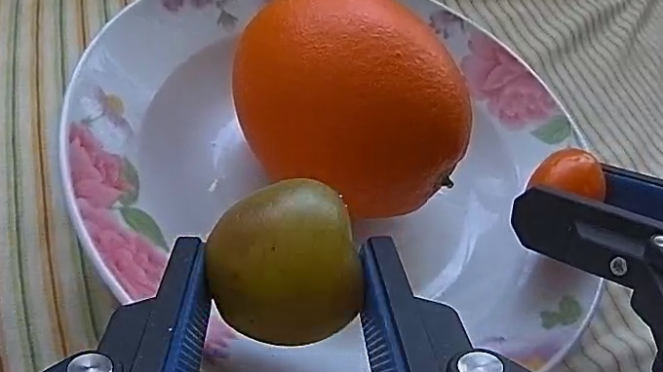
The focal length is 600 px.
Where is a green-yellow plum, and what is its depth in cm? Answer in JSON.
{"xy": [286, 277], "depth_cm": 10.3}
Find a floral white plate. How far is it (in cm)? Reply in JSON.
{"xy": [100, 76], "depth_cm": 17.9}
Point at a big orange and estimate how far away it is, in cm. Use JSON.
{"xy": [351, 94], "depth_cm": 15.4}
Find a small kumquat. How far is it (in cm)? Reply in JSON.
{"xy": [565, 176], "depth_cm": 15.9}
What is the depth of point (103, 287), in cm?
16.3
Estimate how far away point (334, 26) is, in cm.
16.0
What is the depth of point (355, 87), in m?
0.15
